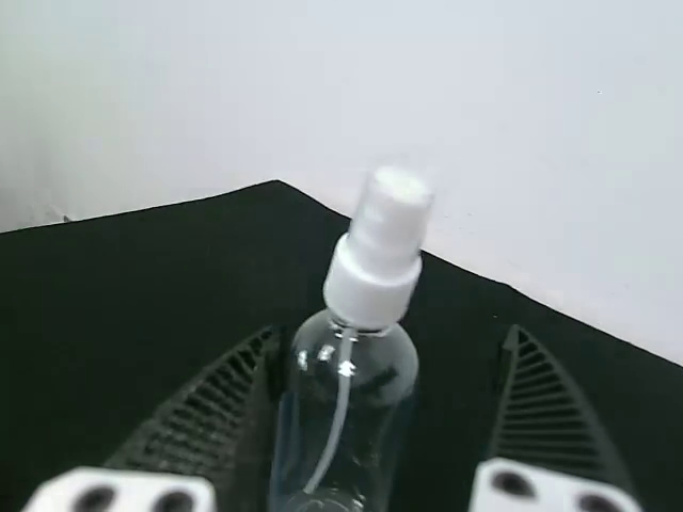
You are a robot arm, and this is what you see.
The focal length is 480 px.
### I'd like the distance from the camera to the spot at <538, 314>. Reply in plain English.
The camera is 33.6 centimetres from the spot at <538, 314>.

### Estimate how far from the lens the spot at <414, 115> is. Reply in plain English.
Maybe 42.0 centimetres.

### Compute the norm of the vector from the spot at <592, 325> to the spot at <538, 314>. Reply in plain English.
The distance is about 5.9 centimetres.

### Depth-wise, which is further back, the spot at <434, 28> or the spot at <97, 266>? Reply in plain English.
It's the spot at <434, 28>.

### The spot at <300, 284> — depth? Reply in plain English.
It's 33.1 centimetres away.

